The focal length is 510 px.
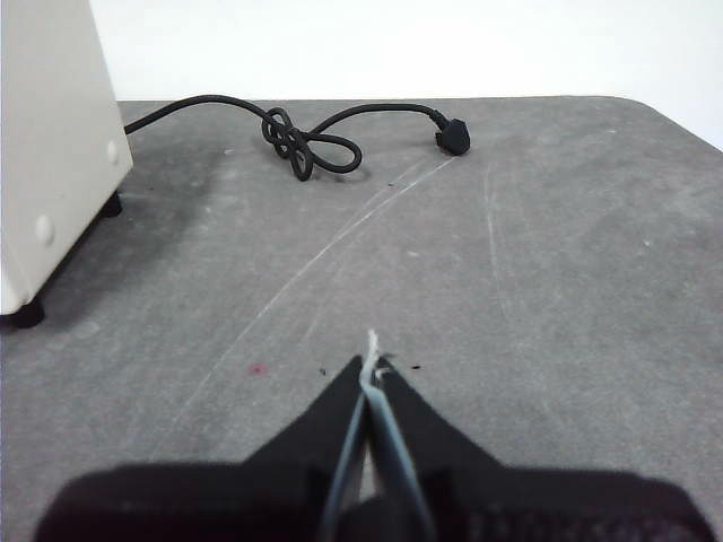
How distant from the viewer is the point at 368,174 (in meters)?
0.495

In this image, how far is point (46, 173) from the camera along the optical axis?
0.987 feet

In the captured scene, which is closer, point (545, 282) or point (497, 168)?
point (545, 282)

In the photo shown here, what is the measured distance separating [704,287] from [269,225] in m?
0.316

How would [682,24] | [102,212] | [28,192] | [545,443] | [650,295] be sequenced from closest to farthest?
[545,443]
[28,192]
[650,295]
[102,212]
[682,24]

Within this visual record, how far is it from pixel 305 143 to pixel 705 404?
0.367 m

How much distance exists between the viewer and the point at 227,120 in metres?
0.621

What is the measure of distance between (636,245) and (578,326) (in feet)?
0.384

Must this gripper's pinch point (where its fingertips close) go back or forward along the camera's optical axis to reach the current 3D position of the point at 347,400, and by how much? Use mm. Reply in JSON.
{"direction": "back", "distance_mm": 34}

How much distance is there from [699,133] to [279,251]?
0.657 meters

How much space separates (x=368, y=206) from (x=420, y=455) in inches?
14.55

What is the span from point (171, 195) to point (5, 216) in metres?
0.196

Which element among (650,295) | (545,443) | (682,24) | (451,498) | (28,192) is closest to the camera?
(451,498)

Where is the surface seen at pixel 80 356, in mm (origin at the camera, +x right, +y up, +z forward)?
(-163, -49, 288)

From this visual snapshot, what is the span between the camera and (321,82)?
685mm

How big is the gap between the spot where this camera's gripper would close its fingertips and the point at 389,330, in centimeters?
17.4

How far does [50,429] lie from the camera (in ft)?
0.808

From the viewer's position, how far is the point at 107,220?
41.6cm

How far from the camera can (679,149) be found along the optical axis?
0.539 metres

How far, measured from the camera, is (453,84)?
68.6 centimetres

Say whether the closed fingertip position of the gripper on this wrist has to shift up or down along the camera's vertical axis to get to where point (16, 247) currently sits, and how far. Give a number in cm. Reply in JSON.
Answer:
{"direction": "up", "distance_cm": 3.7}

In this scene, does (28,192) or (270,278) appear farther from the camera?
(270,278)

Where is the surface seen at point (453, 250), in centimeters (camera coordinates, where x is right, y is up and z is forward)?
(6.2, 1.4, 38.0)

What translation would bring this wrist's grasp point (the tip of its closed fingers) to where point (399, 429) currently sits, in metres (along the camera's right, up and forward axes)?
(0.005, -0.002, -0.045)

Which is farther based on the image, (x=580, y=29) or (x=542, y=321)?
(x=580, y=29)

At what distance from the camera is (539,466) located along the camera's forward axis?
0.231 metres

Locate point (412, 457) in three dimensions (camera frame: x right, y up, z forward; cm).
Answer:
(0.7, -3.0, 8.0)
